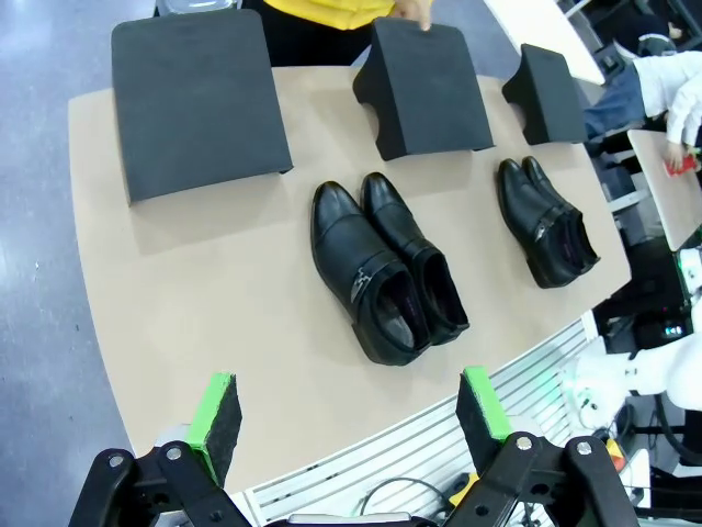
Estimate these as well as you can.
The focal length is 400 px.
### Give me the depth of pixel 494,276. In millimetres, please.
689 mm

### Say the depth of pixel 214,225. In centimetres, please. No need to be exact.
51 cm

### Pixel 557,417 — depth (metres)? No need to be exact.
0.86 m

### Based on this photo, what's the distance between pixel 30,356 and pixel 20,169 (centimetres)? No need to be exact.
69 cm

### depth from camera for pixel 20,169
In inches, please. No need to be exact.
43 in

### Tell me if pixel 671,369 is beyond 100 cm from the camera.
No

